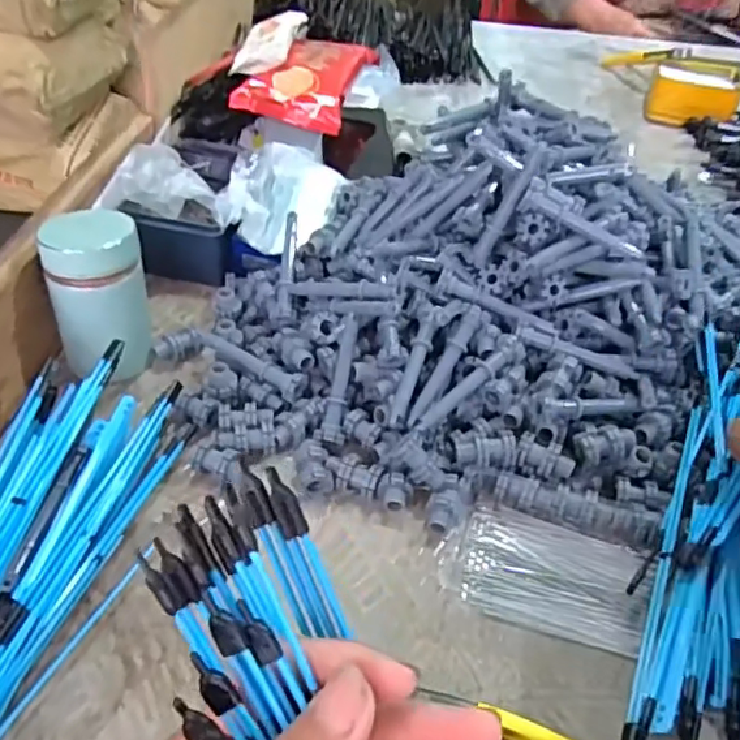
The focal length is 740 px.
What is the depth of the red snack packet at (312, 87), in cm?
80.6
